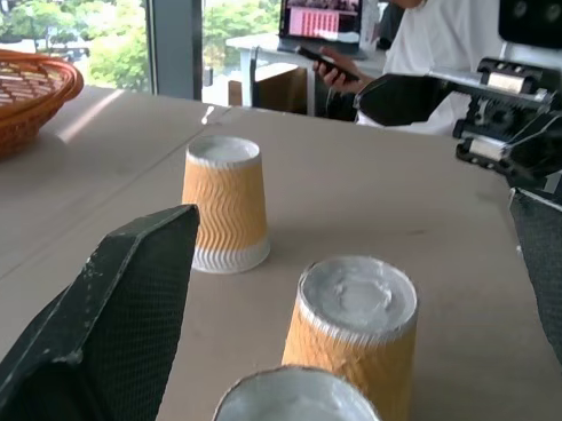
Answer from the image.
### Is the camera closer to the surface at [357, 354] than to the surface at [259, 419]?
nope

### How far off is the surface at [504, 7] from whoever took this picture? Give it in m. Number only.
0.223

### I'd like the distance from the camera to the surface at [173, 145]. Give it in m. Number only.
0.531

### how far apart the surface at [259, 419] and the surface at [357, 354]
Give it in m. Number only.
0.050

